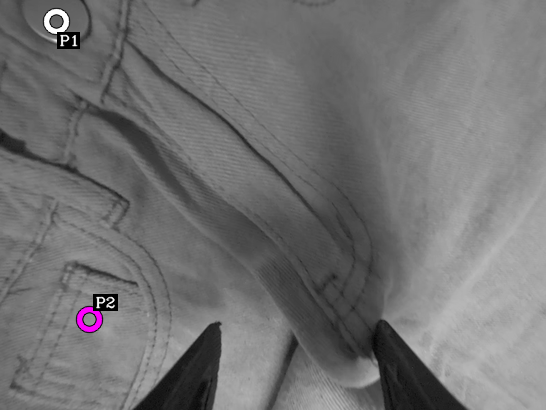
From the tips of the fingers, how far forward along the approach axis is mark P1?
around 1.3 inches
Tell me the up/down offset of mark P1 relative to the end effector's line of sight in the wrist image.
4.1 inches up
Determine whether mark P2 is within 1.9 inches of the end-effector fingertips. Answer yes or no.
no
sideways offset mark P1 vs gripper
3.1 inches to the left
